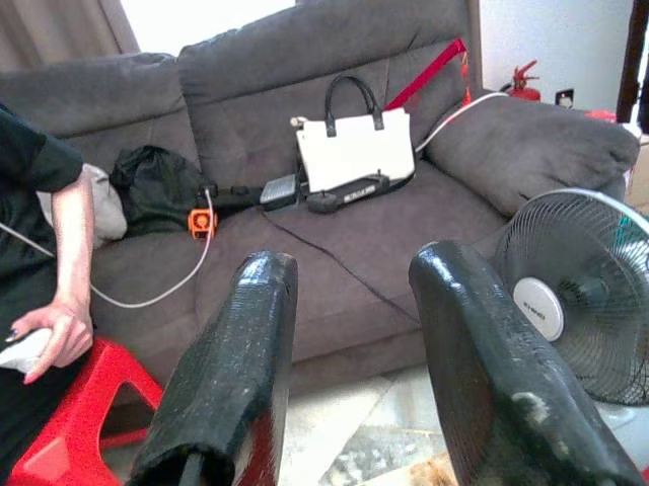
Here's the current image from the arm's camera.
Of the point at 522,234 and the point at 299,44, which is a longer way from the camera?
the point at 299,44
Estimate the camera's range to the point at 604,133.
about 30.6 inches
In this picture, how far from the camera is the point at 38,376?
about 22.1 inches
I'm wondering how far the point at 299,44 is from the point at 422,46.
about 14.1 inches
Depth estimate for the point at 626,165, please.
about 30.4 inches
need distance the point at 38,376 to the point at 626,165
about 41.1 inches
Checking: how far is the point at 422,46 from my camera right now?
about 46.9 inches
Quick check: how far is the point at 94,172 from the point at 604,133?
about 46.0 inches
